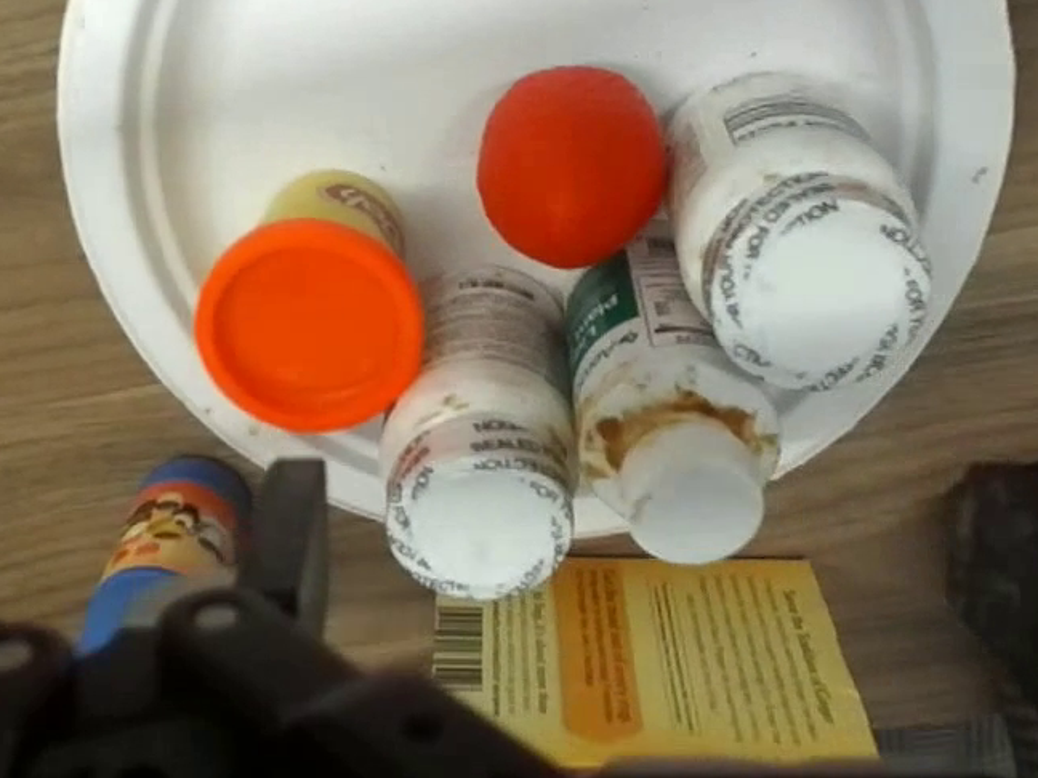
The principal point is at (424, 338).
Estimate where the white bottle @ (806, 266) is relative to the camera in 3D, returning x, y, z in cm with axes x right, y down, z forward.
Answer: [6.9, -1.3, 21.2]
